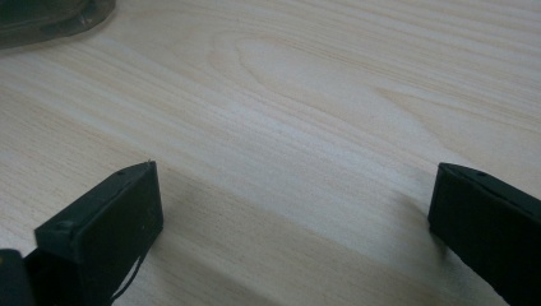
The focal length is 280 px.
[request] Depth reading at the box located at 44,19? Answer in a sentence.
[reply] The distance from the camera to the box located at 44,19 is 13.6cm.
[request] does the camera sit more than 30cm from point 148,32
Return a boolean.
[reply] False
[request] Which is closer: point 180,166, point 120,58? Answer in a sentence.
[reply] The nearer to the camera, of point 180,166 and point 120,58, is point 180,166.
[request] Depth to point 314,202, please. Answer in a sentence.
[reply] From the look of it, point 314,202 is 9.9cm from the camera.
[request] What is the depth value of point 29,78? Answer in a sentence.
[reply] The distance between the camera and point 29,78 comes out to 12.5cm.
